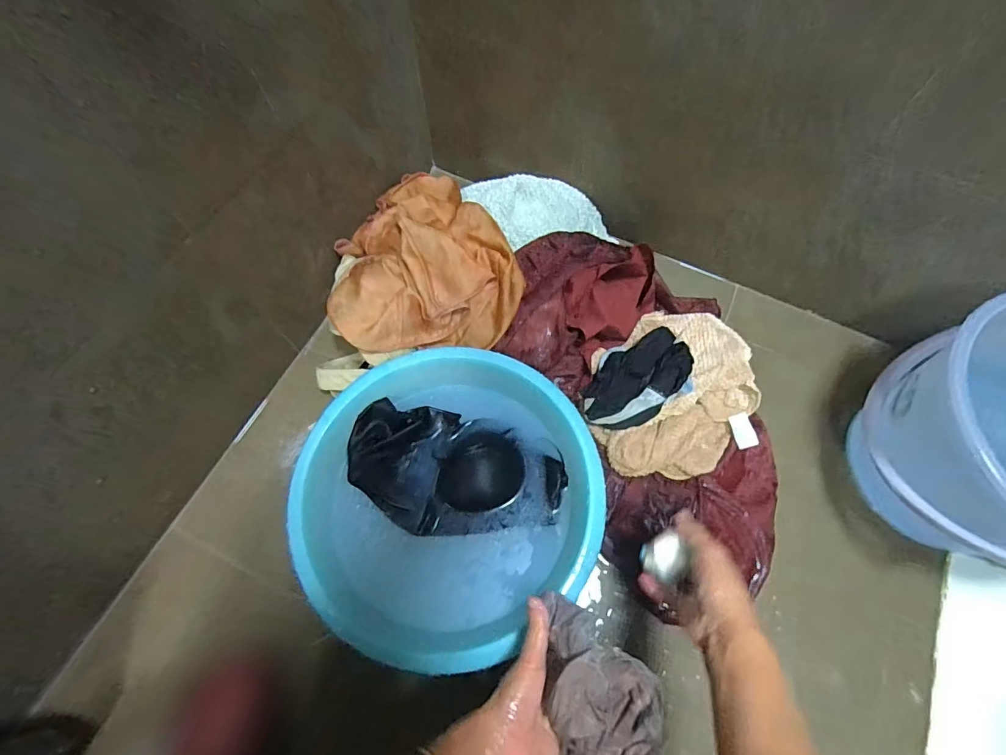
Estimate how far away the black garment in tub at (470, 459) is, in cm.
54.8
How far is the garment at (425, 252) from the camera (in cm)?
62.3
